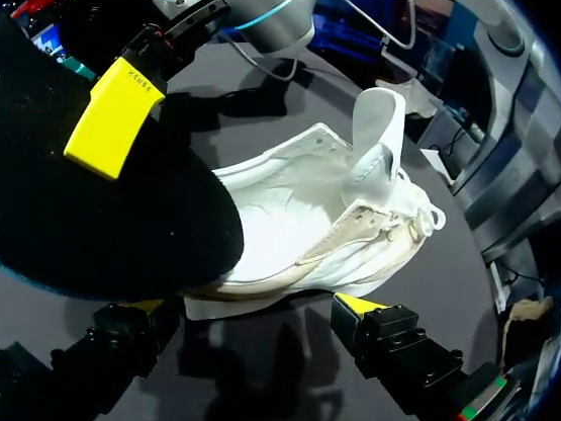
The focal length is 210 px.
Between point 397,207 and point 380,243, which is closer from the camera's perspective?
point 397,207

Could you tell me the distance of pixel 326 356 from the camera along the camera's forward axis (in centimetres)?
15.6

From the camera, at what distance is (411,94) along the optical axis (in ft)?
4.904

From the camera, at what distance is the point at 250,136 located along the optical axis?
0.297 metres

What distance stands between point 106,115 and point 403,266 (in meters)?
0.280

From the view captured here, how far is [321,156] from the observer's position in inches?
5.53

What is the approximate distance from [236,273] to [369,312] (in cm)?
6.8

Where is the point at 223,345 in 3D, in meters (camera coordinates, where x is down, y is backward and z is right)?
(0.113, -0.149, -0.046)

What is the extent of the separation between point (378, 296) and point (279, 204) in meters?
0.141

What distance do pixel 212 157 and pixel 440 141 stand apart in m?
1.140

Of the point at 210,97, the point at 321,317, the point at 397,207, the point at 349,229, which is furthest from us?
the point at 210,97

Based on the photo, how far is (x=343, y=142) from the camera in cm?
13.2

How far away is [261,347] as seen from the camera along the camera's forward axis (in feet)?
0.505

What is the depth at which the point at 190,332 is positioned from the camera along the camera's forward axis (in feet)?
0.490

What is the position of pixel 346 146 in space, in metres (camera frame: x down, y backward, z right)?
(-0.043, -0.133, 0.044)

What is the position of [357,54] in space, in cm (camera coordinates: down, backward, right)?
(-197.5, -204.5, 100.6)

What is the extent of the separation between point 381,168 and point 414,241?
128 mm

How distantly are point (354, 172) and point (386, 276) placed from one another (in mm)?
135

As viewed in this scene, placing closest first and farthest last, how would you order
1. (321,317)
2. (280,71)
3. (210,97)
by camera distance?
(321,317) < (210,97) < (280,71)

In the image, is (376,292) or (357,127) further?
(376,292)

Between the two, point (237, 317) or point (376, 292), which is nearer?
point (237, 317)

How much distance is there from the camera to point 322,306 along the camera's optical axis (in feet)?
0.599

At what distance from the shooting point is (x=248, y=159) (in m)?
0.269
